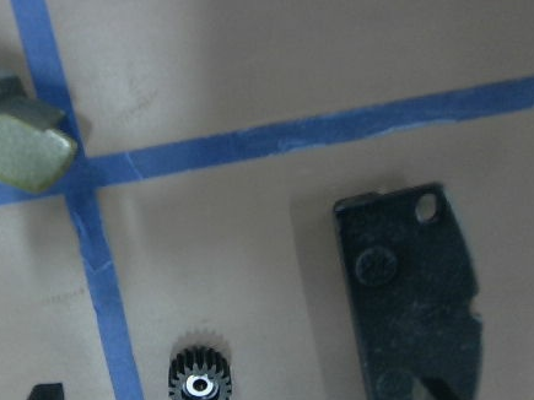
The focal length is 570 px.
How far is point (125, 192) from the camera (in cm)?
18.2
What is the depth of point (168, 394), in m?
0.195
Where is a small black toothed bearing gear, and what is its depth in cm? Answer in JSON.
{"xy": [200, 373], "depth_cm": 19.1}
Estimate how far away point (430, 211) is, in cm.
17.9
